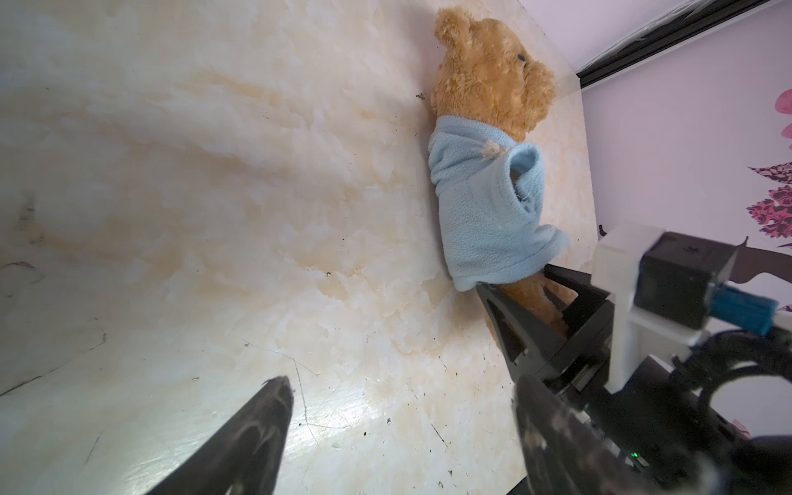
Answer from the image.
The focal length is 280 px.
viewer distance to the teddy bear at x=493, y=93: 10.1 inches
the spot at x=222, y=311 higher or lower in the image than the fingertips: Higher
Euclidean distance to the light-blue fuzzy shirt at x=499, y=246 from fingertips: 6.5 inches
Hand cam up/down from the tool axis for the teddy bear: Up
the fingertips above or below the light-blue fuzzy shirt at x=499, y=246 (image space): Below
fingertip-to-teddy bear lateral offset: Right by 3.5 inches
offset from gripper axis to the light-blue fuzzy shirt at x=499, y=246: Right by 3.3 inches; down by 0.9 inches
